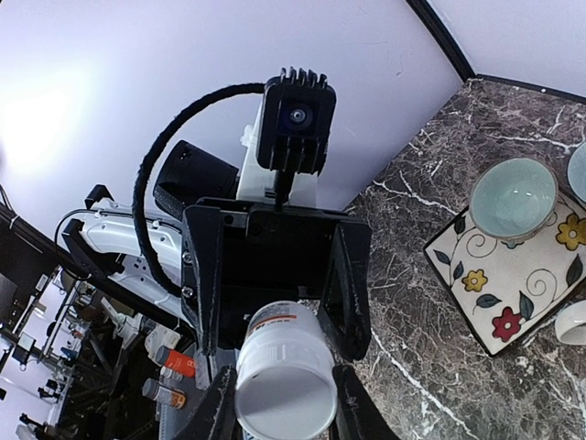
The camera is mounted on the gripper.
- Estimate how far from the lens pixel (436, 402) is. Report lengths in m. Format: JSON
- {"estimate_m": 0.303}
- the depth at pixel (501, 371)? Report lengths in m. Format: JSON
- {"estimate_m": 0.266}
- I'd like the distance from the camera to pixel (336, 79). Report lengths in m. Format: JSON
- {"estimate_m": 0.608}
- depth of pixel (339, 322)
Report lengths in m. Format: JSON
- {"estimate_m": 0.148}
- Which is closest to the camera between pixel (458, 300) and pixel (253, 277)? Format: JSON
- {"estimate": "pixel (253, 277)"}
